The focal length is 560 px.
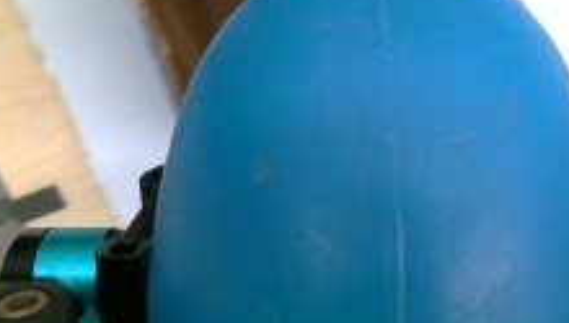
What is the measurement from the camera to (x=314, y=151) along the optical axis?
68mm

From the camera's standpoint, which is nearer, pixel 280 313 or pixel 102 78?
pixel 280 313

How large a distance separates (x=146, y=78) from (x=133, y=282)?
351 millimetres

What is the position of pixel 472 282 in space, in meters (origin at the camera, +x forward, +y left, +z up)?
(0.062, -0.021, -0.014)

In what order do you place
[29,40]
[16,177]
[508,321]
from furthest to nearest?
[16,177], [29,40], [508,321]

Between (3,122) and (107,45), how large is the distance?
0.106 meters

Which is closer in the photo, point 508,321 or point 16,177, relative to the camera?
point 508,321

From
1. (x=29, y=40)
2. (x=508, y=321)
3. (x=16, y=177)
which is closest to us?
(x=508, y=321)

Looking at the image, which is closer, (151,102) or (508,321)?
(508,321)

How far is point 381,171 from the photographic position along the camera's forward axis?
66mm

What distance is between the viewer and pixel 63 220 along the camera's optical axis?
46.2 centimetres

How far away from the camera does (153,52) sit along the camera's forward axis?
0.410m

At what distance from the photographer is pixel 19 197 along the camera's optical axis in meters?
0.458

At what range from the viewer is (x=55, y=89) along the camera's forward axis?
42.4 cm

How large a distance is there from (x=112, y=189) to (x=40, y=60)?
0.108 metres

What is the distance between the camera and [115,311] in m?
0.084

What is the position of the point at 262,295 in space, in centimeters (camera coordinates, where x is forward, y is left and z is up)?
(6.5, 0.3, -1.6)

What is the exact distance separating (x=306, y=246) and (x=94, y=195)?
1.367ft

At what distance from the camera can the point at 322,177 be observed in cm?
6.7

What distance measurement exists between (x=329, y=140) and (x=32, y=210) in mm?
448

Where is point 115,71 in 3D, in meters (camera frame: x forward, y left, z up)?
(0.416, 0.123, 0.066)

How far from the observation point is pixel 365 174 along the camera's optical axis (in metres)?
0.066

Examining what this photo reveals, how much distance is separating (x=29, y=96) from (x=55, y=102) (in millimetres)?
20
